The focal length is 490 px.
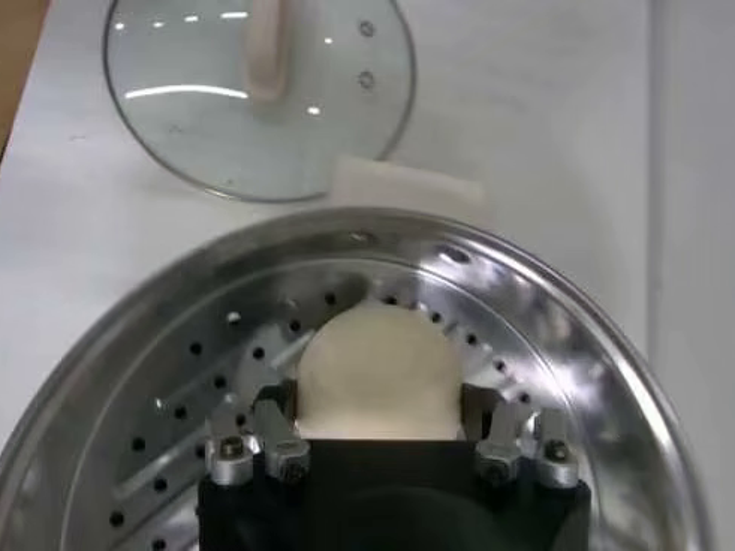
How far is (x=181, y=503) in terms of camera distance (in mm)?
247

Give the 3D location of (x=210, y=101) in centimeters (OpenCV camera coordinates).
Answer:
(-14.3, -15.8, 44.1)

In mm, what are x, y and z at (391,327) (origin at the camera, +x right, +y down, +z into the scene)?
(11, 25, 235)

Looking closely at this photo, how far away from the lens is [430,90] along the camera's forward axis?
0.49 meters

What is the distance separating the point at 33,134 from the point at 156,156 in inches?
4.04

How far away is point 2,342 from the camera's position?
1.220 ft

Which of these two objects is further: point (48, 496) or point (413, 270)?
point (413, 270)

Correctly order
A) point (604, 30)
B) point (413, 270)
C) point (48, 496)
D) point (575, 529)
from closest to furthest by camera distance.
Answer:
point (575, 529), point (48, 496), point (413, 270), point (604, 30)

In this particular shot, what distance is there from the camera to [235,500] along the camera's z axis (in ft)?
0.44

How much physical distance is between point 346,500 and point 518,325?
0.17 metres

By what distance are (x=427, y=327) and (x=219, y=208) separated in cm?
25.8

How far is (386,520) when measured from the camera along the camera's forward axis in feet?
0.40

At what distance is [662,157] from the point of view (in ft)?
1.72

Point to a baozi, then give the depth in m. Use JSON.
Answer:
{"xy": [376, 375], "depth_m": 0.225}

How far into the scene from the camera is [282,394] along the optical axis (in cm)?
21.3

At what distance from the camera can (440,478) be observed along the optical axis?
0.14 m

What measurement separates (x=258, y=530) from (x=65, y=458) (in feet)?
0.46

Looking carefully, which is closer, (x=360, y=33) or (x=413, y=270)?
(x=413, y=270)
